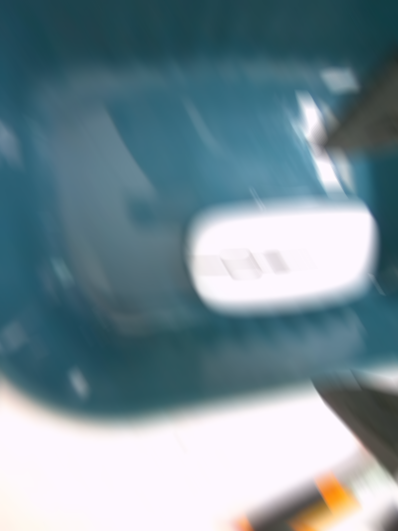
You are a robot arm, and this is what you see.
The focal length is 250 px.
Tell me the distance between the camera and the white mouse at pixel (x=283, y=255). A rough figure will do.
The distance between the lens and the white mouse at pixel (x=283, y=255) is 14 cm.
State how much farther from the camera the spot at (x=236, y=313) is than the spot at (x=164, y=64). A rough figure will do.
Relative to the camera, the spot at (x=236, y=313) is deeper than the spot at (x=164, y=64) by 4 cm.
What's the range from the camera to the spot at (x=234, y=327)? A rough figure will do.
The distance from the camera to the spot at (x=234, y=327) comes out to 15 cm.
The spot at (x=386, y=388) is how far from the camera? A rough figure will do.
In camera coordinates, the spot at (x=386, y=388) has a depth of 9 cm.
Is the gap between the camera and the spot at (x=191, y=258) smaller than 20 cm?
yes
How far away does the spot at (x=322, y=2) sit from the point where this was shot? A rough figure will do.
The spot at (x=322, y=2) appears at a camera distance of 10 cm.
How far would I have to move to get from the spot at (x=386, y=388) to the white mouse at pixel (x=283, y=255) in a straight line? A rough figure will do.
The actual distance between the spot at (x=386, y=388) and the white mouse at pixel (x=283, y=255) is close to 7 cm.
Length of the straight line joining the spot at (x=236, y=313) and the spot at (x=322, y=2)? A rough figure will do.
A string stretched from the spot at (x=236, y=313) to the spot at (x=322, y=2) would measure 15 cm.
